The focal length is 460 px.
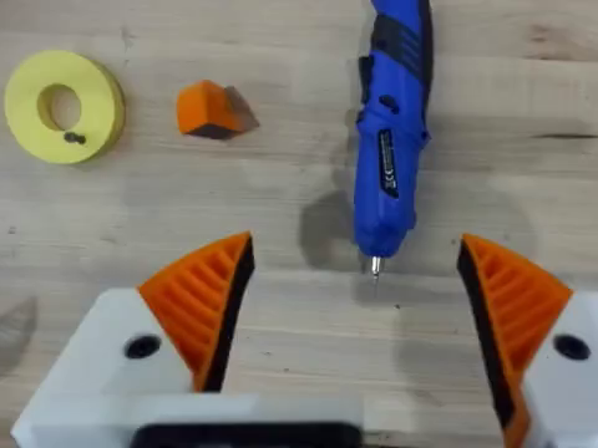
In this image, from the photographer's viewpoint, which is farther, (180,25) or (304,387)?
(304,387)

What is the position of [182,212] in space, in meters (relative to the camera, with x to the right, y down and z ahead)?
(-0.097, -0.010, 0.395)

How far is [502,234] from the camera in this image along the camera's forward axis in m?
0.362

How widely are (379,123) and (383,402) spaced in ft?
0.791

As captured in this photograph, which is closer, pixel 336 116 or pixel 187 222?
pixel 336 116

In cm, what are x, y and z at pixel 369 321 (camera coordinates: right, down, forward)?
(6.1, 8.4, 38.8)

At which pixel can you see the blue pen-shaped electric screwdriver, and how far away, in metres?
(390, 137), 0.323 metres

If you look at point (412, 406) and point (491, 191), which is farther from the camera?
point (412, 406)

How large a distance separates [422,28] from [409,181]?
0.110m

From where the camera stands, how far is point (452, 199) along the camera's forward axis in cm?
36.4

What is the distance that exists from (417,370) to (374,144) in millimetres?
201

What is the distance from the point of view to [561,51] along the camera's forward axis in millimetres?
337

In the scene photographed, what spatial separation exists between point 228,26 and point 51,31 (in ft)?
0.473

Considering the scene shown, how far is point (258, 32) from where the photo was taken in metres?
0.366

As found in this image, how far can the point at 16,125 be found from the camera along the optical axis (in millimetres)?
385

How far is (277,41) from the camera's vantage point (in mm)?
365

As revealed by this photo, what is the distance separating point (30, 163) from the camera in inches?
15.95

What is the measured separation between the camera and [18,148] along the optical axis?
15.93 inches
